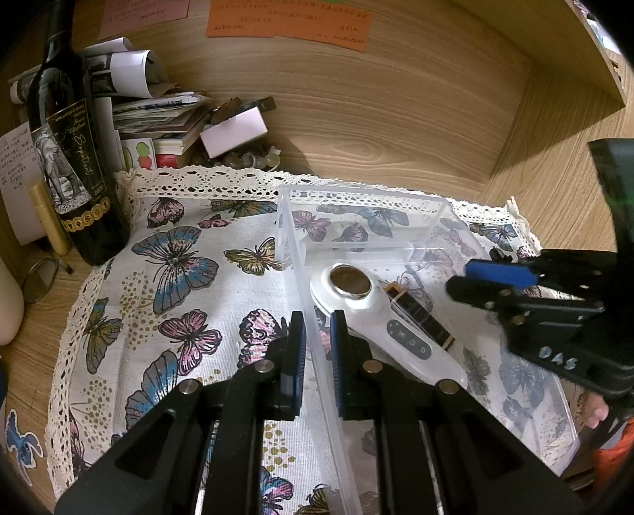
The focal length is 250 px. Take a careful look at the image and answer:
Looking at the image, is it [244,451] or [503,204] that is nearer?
[244,451]

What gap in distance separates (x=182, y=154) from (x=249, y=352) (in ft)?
0.675

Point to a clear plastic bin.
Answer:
[361,213]

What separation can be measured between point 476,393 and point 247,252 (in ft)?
0.794

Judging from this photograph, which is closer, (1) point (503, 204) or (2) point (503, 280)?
(2) point (503, 280)

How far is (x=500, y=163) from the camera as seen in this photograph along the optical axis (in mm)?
359

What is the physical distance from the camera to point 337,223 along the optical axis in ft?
0.699

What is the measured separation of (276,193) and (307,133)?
12.0 centimetres

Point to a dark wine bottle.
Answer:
(73,156)

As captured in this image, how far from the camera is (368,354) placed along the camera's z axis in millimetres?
87

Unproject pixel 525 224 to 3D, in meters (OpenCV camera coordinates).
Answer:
(0.352, -0.055, 0.305)

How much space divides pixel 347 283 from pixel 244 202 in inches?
6.07

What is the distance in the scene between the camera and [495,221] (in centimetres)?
35.0

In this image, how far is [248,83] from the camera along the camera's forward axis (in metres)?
0.254

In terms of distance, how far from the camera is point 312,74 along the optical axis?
258 mm

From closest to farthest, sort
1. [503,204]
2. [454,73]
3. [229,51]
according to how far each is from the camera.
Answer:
[229,51] → [454,73] → [503,204]

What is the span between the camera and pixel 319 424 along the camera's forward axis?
131 mm

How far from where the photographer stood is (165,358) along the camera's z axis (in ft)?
0.448

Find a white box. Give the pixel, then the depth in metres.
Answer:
(234, 130), 0.233 metres

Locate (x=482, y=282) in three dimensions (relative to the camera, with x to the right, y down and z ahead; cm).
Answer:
(10.7, 1.6, 13.4)
